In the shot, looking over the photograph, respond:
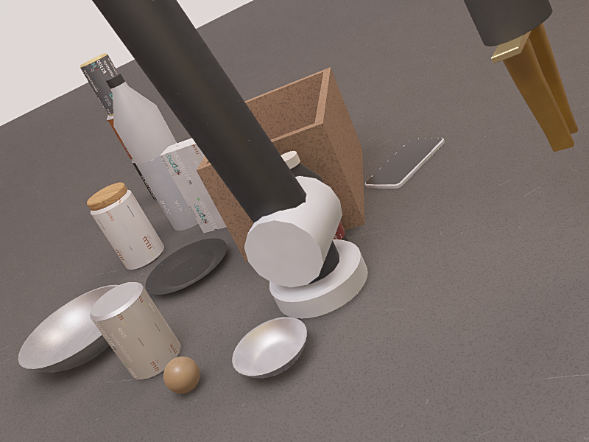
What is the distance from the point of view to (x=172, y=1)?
1.978ft

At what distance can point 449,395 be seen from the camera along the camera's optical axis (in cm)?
52.5

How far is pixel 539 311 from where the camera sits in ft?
1.86

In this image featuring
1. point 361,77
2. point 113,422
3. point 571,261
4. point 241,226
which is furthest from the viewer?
point 361,77

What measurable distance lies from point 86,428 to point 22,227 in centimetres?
111.0

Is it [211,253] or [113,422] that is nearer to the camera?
[113,422]

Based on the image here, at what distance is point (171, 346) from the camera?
74.6cm

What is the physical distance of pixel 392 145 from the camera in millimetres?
1072

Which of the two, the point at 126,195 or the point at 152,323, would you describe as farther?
the point at 126,195

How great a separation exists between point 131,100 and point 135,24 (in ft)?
1.54

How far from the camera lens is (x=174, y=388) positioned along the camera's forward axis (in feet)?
2.19

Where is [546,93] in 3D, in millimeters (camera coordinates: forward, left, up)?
(517, -227, 115)

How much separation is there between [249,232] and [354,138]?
0.45 meters

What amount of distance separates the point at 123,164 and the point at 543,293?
1486 millimetres

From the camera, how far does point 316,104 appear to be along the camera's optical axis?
1072 millimetres

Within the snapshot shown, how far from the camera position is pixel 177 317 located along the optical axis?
0.85 meters

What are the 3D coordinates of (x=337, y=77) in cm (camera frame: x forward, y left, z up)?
(165.4, -12.4, 41.3)
